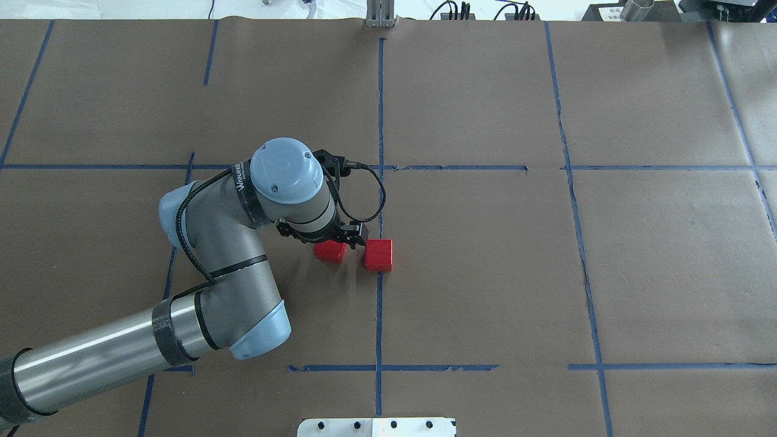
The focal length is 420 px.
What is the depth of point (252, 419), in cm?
72.7
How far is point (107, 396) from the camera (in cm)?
73.4
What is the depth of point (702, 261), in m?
0.828
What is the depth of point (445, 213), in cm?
86.2
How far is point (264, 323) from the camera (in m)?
0.498
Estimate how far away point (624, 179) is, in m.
0.893
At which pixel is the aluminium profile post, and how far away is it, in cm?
(380, 14), 99.2 cm
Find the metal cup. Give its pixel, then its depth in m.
(634, 10), 1.075 m
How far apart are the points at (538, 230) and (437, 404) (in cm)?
38.6
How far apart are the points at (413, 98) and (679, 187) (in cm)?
59.7
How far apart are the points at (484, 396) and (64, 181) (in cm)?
94.0
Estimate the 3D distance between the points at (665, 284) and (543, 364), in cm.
29.3
